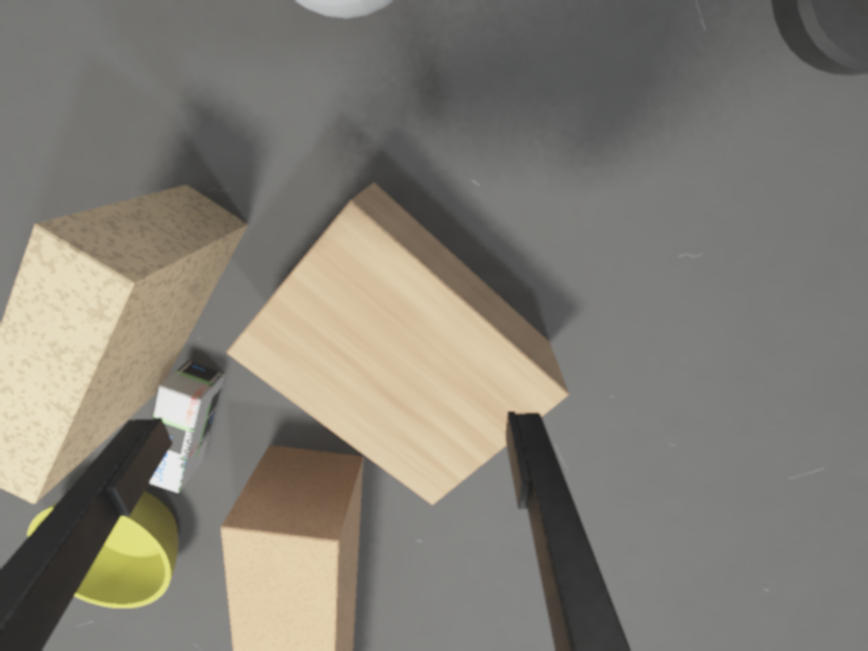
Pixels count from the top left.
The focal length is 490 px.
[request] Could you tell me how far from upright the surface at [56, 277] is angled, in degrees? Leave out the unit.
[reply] 90
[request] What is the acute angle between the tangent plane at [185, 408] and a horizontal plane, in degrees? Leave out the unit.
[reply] 0
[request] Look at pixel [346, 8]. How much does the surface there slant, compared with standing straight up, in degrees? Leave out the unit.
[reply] 9
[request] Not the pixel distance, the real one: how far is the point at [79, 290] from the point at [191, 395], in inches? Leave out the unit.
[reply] 4.4
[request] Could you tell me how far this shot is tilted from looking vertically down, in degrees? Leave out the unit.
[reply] 24
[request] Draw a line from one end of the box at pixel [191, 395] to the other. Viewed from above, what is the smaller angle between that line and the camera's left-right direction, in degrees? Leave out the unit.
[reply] 68
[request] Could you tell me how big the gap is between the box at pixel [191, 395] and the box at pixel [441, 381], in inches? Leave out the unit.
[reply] 2.2
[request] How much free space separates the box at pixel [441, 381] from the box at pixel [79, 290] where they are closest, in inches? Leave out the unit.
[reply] 1.3
